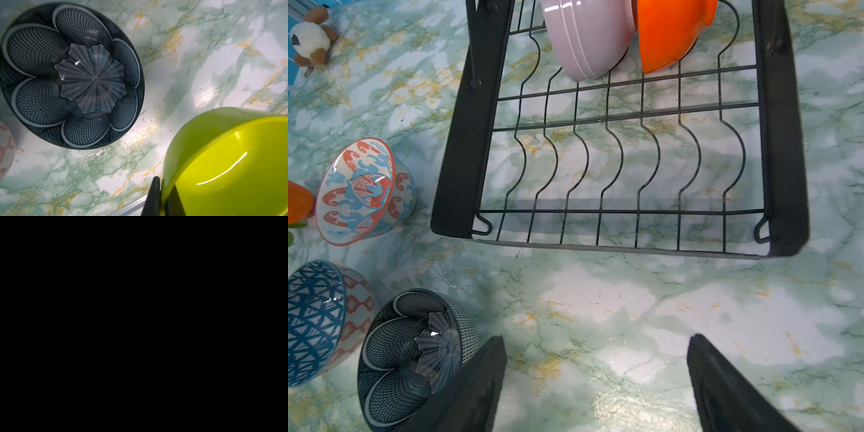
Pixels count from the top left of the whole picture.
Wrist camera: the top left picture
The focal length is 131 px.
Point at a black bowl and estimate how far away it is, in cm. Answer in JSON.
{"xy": [71, 74], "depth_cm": 14.7}
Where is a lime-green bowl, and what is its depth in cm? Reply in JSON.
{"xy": [240, 171], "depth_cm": 13.1}
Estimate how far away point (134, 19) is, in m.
0.16
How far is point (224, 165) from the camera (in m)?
0.13
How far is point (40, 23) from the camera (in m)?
0.10
